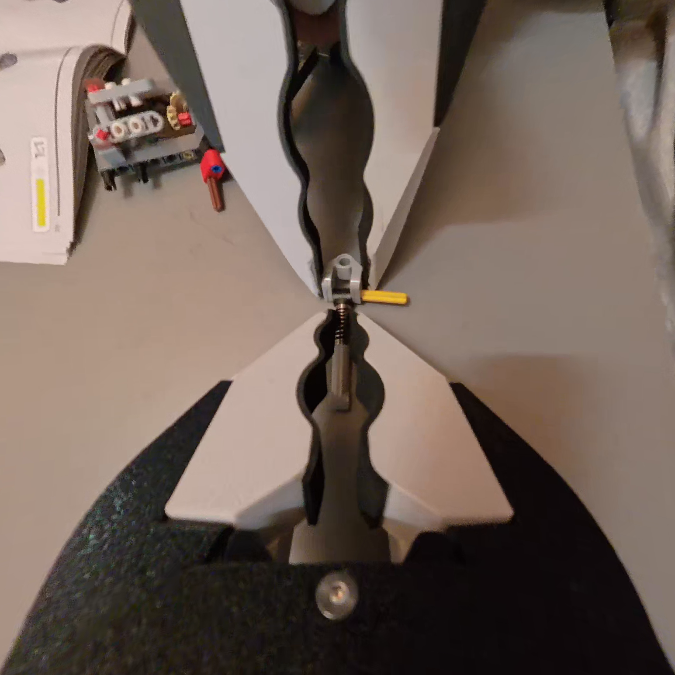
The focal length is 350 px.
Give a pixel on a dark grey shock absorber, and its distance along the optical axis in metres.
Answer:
[340, 369], 0.148 metres

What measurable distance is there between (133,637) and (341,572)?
2.8 centimetres

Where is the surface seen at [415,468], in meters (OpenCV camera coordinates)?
(0.016, 0.028, 0.072)

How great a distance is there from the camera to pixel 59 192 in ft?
0.586

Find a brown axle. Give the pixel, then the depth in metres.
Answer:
(217,196), 0.175 metres

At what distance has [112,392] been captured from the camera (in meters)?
0.156

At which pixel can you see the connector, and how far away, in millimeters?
(340, 281), 155 millimeters

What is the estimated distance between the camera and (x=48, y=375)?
161 mm

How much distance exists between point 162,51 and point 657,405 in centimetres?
20.2

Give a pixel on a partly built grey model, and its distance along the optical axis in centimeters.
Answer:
(139, 129), 16.9 centimeters

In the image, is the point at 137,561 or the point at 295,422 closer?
the point at 137,561

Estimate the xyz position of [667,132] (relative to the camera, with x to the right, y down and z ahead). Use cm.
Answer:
(18.6, -11.4, 20.3)

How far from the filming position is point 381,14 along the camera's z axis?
0.096 m

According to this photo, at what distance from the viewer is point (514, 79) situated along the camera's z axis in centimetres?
18.3

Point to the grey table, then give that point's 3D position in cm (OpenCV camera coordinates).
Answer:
(148,342), at (-8.7, 0.3, 16.1)

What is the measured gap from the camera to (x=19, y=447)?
152 millimetres

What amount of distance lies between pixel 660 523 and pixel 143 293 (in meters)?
0.230

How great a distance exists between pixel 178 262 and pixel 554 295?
0.171m

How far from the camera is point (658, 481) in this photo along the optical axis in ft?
0.411

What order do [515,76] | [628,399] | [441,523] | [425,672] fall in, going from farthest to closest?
[515,76], [628,399], [441,523], [425,672]

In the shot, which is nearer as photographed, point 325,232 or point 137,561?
point 137,561

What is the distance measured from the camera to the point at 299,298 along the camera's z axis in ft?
0.528
